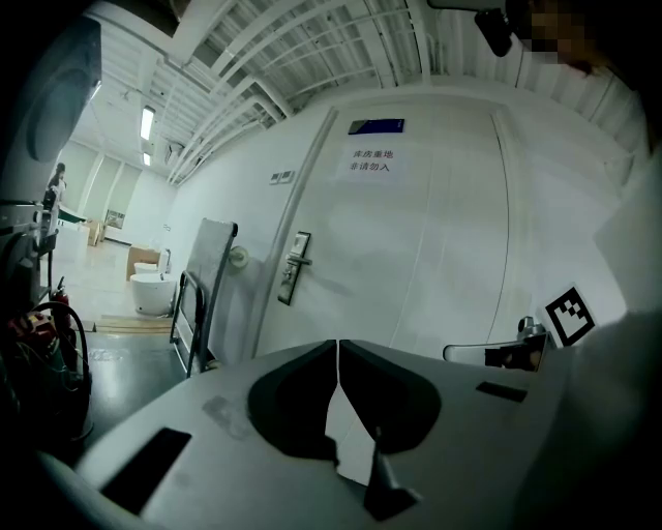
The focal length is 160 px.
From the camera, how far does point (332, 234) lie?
0.626m

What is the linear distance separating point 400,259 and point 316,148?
0.769 metres

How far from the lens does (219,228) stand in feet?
2.573

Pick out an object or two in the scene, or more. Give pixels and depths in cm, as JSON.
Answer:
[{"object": "sign", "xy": [366, 160], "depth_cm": 61.6}]

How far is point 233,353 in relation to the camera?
2.700 ft

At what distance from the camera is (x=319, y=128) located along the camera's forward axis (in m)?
0.811

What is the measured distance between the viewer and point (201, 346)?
2.202ft

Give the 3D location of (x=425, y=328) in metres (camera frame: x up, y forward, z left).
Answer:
(-0.203, 0.431, -0.290)

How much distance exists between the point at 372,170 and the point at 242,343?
1136mm

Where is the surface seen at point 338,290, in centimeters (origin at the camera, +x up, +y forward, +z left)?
(-9.7, 57.6, -2.0)

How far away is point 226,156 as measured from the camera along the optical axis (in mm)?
1551

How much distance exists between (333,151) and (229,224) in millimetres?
673

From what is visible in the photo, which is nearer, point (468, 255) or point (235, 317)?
point (468, 255)

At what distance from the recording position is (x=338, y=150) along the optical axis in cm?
69.4

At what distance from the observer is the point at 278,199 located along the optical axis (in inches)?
33.65

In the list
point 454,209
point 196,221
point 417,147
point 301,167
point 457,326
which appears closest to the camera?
point 457,326

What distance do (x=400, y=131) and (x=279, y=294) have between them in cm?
94.8

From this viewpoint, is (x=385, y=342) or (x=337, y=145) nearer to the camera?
(x=385, y=342)
